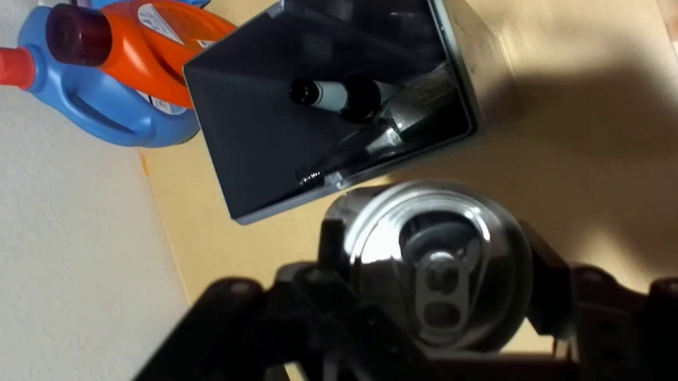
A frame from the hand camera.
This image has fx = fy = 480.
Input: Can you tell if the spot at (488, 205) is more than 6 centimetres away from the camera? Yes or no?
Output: yes
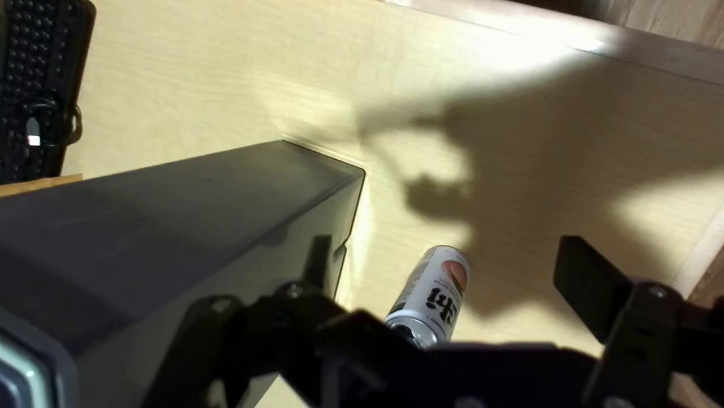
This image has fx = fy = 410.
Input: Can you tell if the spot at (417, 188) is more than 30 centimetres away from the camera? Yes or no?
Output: yes
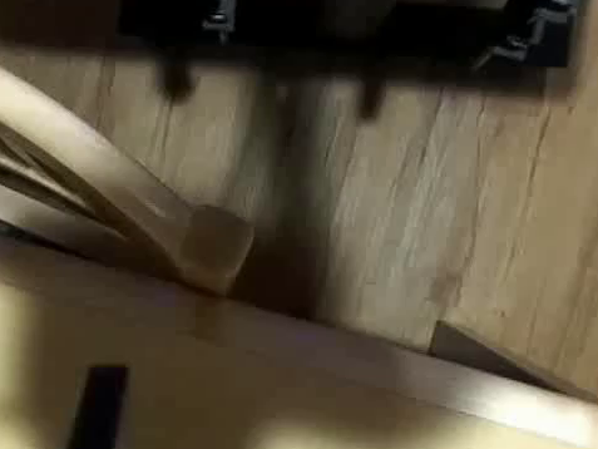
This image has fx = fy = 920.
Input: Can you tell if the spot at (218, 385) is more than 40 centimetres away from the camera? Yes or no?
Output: yes
